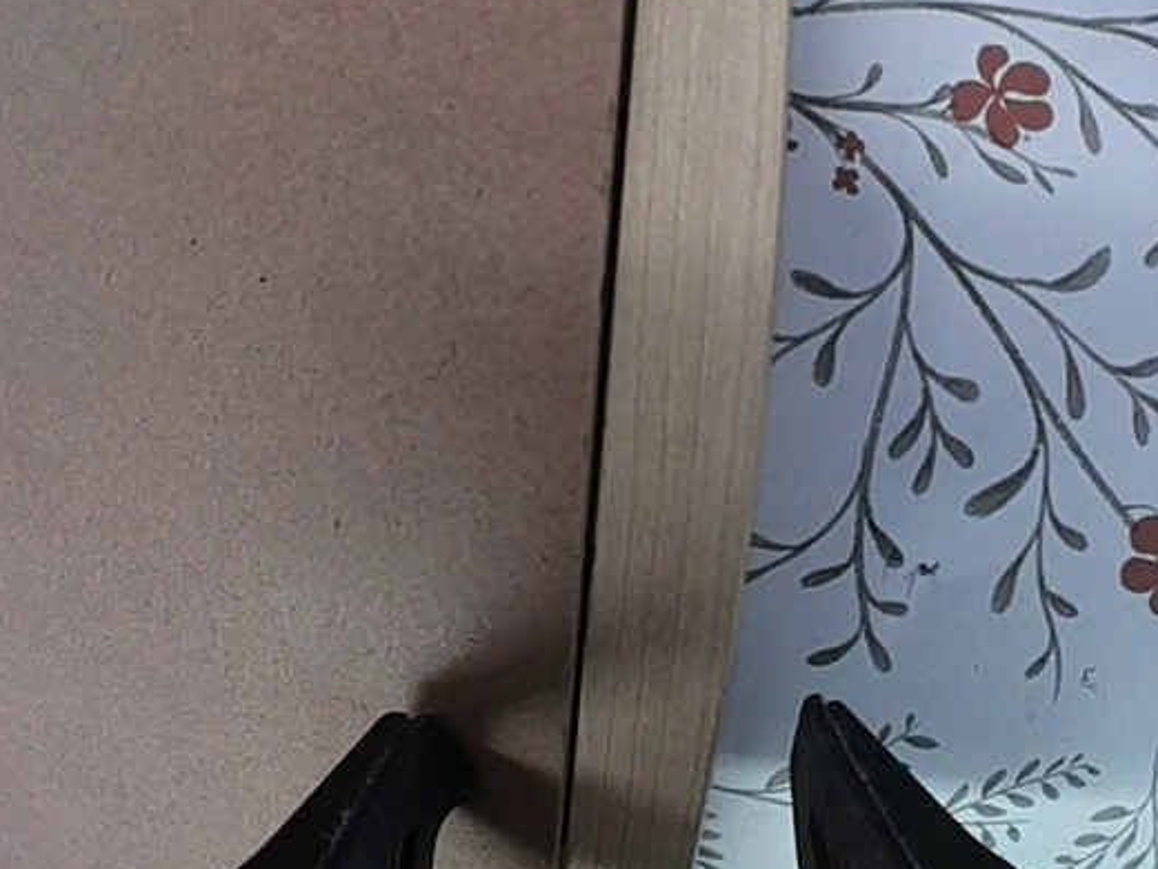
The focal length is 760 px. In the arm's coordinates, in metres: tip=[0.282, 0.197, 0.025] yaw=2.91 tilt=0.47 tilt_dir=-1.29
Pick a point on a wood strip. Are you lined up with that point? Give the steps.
Wood strip: at (694, 278)
Spot straight below the gripper: (611, 746)
Error right in the image ≈ 0.011 m
Error up in the image ≈ 0.062 m
Image right, in the arm's axes = (cos(yaw), sin(yaw)) = (cos(2.91), sin(2.91)) = (-0.973, 0.230)
Image up, in the arm's axes = (-sin(yaw), cos(yaw)) = (-0.230, -0.973)
Move = error right · image right + error up · image up = 0.011 · (-0.973, 0.230) + 0.062 · (-0.230, -0.973) = (-0.025, -0.058) m
Goal = tip + move = (0.282, 0.197) + (-0.025, -0.058) = (0.257, 0.139) m
Distance to move = √((-0.025)² + (-0.058)²) = 0.063 m
Lined up (within 0.02 m)? 0.063 ≥ 0.02, so no
